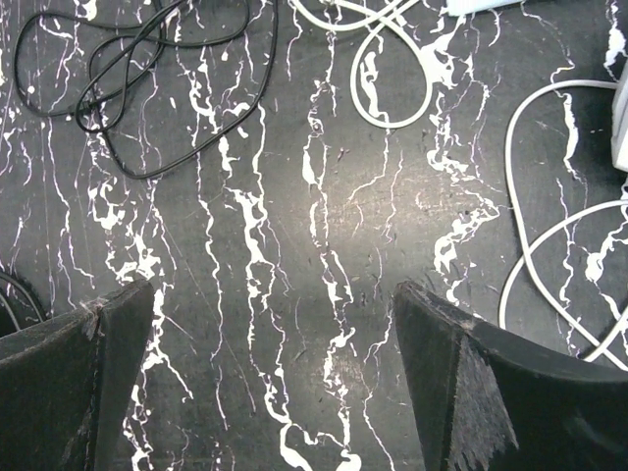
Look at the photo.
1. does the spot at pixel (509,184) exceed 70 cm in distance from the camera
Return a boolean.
False
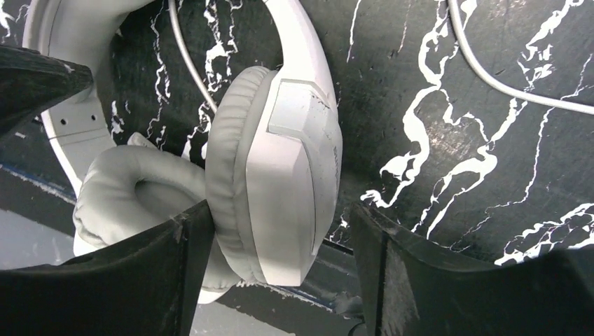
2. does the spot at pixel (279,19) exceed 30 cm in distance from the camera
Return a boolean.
False
